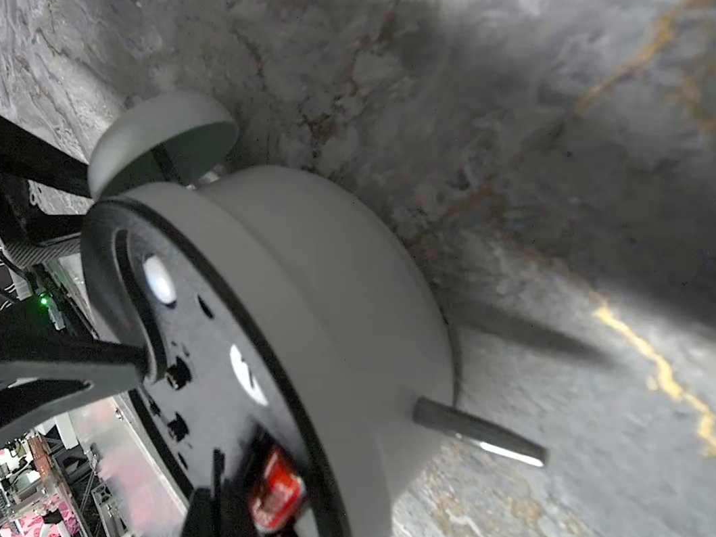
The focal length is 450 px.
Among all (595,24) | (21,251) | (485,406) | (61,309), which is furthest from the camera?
(61,309)

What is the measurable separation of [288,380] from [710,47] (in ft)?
0.24

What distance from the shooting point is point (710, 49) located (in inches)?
3.05

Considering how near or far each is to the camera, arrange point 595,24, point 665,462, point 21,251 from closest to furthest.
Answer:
1. point 595,24
2. point 665,462
3. point 21,251

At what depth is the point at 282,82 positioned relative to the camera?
0.402ft

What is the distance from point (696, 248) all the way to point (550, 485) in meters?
0.06

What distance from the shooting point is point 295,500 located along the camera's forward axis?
0.10m

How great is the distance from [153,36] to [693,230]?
0.15 metres

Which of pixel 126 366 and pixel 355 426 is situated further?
pixel 126 366

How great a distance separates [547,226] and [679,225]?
18 mm

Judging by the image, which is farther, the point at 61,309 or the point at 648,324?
the point at 61,309

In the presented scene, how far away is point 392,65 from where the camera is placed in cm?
10.3

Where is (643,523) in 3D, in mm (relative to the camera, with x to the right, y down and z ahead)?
(54, 48, 114)

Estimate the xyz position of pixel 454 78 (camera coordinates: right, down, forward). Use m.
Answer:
(0.017, -0.035, 0.097)

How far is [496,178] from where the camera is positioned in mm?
101

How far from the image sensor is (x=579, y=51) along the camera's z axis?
0.09 metres

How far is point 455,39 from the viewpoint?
0.09 metres

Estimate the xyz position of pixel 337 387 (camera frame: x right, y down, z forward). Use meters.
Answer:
(-0.005, 0.020, 0.087)

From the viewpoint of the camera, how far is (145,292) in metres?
0.11

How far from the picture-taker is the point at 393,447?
0.337 feet

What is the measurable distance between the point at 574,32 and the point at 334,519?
87mm

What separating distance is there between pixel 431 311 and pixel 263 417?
1.82 inches

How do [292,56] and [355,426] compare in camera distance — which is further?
[292,56]
